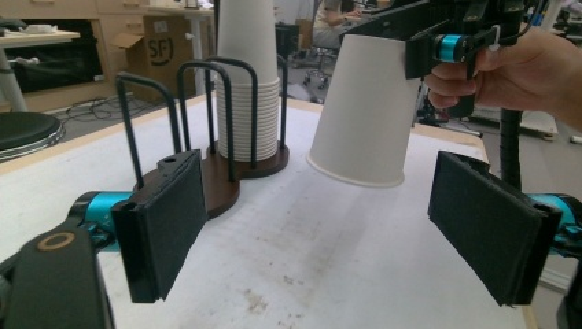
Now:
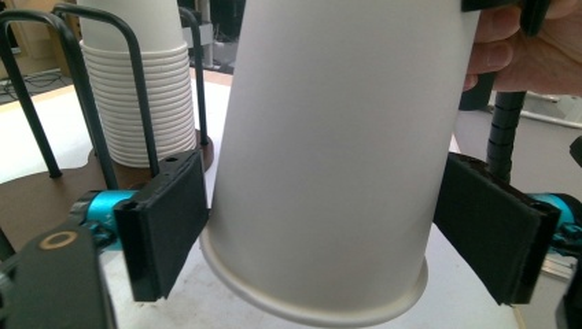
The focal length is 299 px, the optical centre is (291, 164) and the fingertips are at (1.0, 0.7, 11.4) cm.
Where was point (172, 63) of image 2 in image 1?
[270, 91]
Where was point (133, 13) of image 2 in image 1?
[251, 58]
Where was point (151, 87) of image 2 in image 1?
[258, 106]
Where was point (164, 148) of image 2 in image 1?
[260, 148]
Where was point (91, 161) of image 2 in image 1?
[208, 156]
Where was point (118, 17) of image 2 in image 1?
[248, 63]
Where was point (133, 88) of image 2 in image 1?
[249, 107]
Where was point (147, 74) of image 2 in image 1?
[257, 98]
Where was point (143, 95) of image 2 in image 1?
[255, 111]
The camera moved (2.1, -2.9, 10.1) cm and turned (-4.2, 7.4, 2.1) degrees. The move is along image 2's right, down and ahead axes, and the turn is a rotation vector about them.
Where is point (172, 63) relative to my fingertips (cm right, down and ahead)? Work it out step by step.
Same point in image 1: (270, 91)
Lens distortion: small
With the camera's turn undone = (270, 91) rotated by (4.2, -7.4, -2.1) degrees = (227, 67)
Disparity in x = 227 - 172 = 55 px
Pixels from centre = 227 - 291 = -64 px
Depth = (focal length * move right - pixels from centre * move ahead) / disparity = (299 * 2.1 - (-64) * 10.1) / 55 = (627.9 - (-646.4)) / 55 = 1274.3 / 55 = 23.2 cm
Right of the camera = (x - centre x) * depth / focal length = (172 - 291) * 23.2 / 299 = -9.2 cm
Down from the camera = (y - centre y) * depth / focal length = (63 - 164) * 23.2 / 299 = -7.8 cm
Offset = (right, down, depth) - fingertips = (-9.2, -7.8, 23.2) - (1.0, 0.7, 11.4) = (-10.2, -8.5, 11.8) cm
Would the fingertips close on that exact spot? no
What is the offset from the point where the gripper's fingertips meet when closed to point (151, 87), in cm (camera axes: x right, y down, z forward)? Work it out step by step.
Same point in image 1: (258, 106)
Lens distortion: small
With the camera's turn undone = (258, 106) rotated by (4.2, -7.4, -2.1) degrees = (215, 83)
Disparity in x = 215 - 151 = 64 px
Pixels from centre = 215 - 291 = -76 px
Depth = (focal length * move right - pixels from centre * move ahead) / disparity = (299 * 2.1 - (-76) * 10.1) / 64 = (627.9 - (-767.6)) / 64 = 1395.5 / 64 = 21.8 cm
Right of the camera = (x - centre x) * depth / focal length = (151 - 291) * 21.8 / 299 = -10.2 cm
Down from the camera = (y - centre y) * depth / focal length = (87 - 164) * 21.8 / 299 = -5.6 cm
Offset = (right, down, depth) - fingertips = (-10.2, -5.6, 21.8) - (1.0, 0.7, 11.4) = (-11.2, -6.3, 10.4) cm
Would the fingertips close on that exact spot? no
